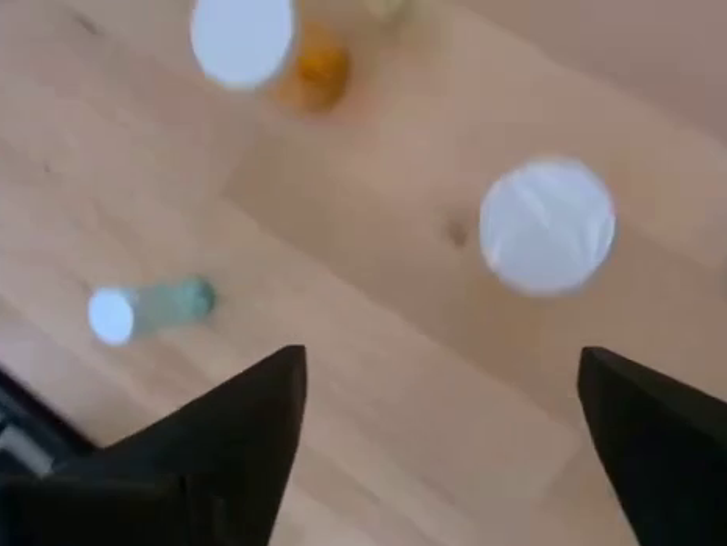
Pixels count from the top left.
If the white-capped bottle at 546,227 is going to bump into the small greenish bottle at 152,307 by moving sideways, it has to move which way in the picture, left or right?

left

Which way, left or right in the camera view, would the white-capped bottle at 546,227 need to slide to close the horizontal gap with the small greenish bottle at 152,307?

left

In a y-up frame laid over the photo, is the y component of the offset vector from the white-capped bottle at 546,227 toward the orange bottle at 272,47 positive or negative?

positive

